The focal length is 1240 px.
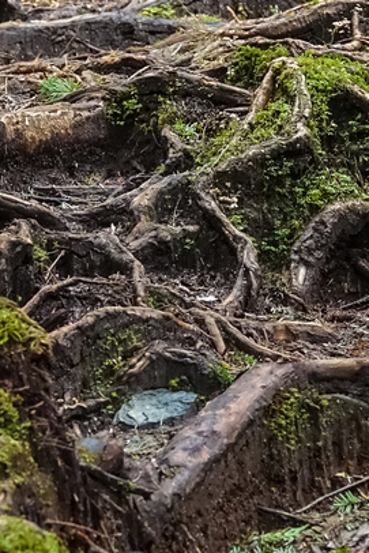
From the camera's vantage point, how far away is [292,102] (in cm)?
587

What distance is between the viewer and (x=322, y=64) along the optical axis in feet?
19.8

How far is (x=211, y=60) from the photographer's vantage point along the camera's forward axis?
663 centimetres

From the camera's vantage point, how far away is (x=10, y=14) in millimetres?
7875

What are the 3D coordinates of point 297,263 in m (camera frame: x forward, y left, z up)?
(5.47, -0.50, 0.06)

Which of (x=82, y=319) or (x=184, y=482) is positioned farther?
(x=82, y=319)

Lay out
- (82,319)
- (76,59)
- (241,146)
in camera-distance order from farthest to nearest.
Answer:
(76,59) → (241,146) → (82,319)

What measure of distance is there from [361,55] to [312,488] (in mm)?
2590

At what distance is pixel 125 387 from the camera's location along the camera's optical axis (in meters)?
4.81

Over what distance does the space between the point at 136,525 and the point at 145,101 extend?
2960 mm

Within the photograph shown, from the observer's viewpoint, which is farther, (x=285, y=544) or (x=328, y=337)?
(x=328, y=337)

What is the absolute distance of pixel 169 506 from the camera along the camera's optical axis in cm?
404

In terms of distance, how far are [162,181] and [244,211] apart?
43 centimetres

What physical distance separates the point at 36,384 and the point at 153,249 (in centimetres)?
180

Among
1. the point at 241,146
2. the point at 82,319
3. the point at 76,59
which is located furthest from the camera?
the point at 76,59

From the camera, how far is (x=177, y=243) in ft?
18.2

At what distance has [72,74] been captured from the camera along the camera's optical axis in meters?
6.86

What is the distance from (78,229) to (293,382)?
61.3 inches

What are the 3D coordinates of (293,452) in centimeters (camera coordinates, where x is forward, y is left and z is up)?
(449, -39, -63)

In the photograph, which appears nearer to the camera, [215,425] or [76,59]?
[215,425]

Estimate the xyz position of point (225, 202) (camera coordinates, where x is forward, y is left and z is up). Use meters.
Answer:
(5.64, -0.19, 0.34)

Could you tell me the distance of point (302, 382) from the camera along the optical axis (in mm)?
4556

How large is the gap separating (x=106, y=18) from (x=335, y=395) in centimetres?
379
